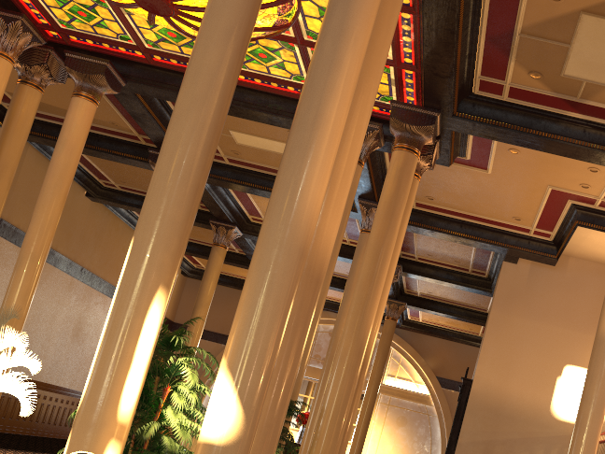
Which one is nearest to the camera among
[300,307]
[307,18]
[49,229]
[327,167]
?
[327,167]

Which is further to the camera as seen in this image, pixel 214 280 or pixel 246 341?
pixel 214 280

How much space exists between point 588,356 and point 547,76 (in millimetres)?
7579

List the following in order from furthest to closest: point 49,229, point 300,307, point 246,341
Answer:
point 49,229
point 300,307
point 246,341

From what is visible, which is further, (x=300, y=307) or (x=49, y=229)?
(x=49, y=229)

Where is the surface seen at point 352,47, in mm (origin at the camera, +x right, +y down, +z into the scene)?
(344, -1226, 5916)

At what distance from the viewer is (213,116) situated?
5.95 meters

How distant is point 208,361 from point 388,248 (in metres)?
18.5

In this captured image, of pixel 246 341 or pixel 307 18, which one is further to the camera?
pixel 307 18

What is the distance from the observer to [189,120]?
5891 millimetres

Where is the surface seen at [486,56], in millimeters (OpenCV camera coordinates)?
(2119, -1973, 9670)

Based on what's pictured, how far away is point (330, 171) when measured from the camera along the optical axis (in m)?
5.80

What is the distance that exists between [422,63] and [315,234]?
4091mm

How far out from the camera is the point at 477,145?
12.0 metres

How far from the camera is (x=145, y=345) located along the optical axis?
555 centimetres

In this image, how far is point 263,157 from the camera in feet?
50.7

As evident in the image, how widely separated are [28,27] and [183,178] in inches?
286

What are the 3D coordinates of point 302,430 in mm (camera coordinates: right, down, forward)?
(32, 6028, 24005)

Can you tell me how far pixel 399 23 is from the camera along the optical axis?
31.5 ft

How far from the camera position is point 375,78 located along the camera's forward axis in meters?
6.79

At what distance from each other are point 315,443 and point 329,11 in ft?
18.3

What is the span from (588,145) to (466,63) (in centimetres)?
199

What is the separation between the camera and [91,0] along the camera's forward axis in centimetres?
1158
